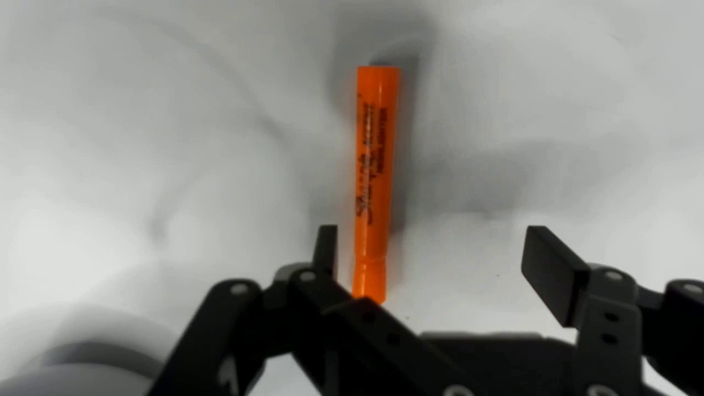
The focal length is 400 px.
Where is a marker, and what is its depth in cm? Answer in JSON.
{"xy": [377, 165], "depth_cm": 18.8}
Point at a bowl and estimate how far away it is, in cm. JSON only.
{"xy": [83, 379], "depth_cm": 21.0}
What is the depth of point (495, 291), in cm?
21.9
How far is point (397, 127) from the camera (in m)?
0.195
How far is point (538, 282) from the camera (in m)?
0.151
